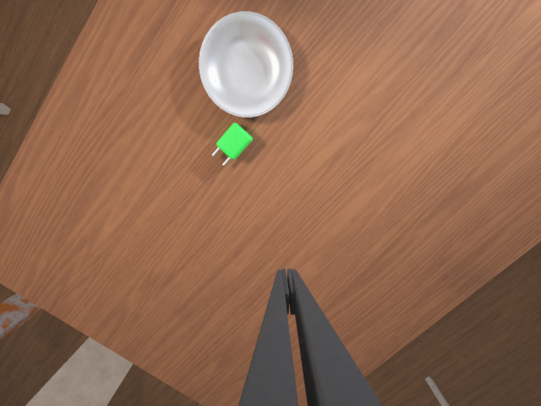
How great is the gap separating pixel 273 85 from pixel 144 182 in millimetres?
230

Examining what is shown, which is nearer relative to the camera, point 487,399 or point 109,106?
point 109,106

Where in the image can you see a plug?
(233, 142)

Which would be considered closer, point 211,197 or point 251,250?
point 211,197

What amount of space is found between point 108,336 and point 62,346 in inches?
71.99

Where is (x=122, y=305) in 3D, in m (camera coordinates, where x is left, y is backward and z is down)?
(0.256, -0.406, 0.178)

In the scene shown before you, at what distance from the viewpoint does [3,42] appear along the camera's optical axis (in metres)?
1.129

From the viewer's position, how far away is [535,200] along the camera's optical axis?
343 millimetres

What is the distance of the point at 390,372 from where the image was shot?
1.638 meters

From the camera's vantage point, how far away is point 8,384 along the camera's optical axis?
1.733 m

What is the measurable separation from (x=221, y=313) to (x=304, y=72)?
397mm

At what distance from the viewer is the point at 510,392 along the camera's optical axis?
1.667m

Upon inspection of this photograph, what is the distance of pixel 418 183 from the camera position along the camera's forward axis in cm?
33.9

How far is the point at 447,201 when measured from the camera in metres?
0.346

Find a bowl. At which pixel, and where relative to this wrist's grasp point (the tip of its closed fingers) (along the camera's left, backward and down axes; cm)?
[246, 64], offset (4.0, -16.1, -22.0)

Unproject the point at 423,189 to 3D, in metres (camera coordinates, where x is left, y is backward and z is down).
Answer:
(-0.224, -0.342, -0.019)

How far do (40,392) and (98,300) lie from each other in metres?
1.363

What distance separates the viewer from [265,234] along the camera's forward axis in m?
0.365

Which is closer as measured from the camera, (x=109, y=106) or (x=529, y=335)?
(x=109, y=106)
